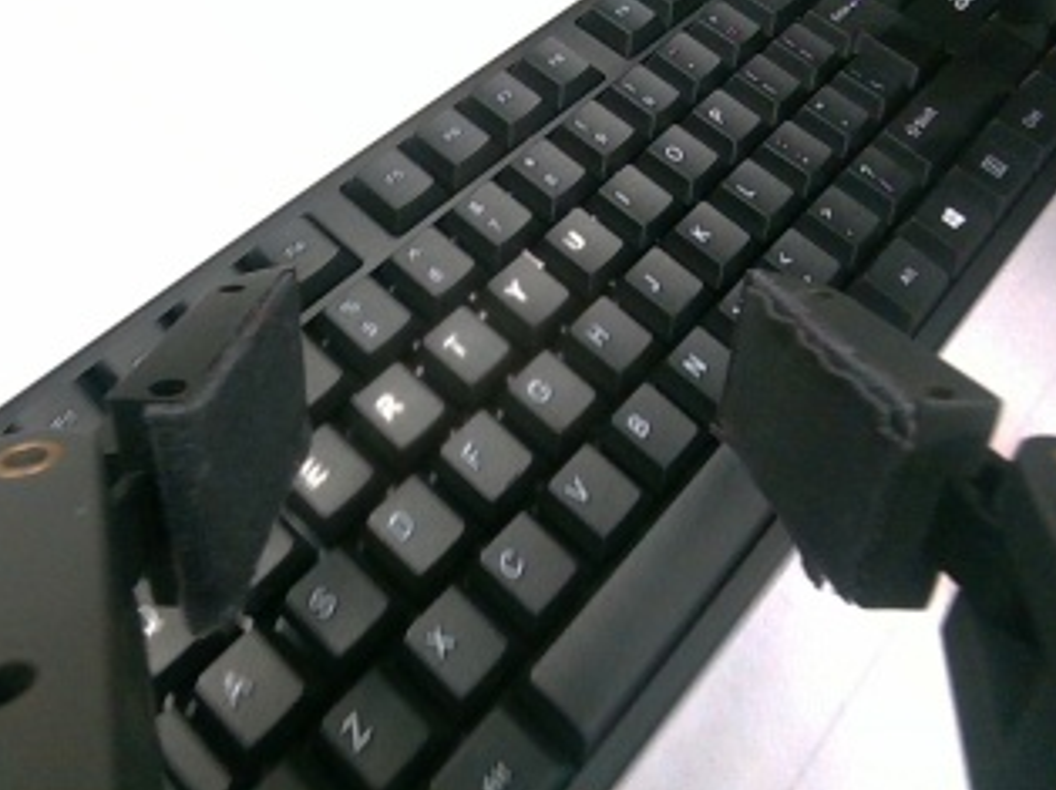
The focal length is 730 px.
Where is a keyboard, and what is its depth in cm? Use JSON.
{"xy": [701, 136], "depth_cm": 17.9}
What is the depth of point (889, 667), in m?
0.146
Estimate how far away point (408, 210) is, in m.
0.162
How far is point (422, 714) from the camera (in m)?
0.119
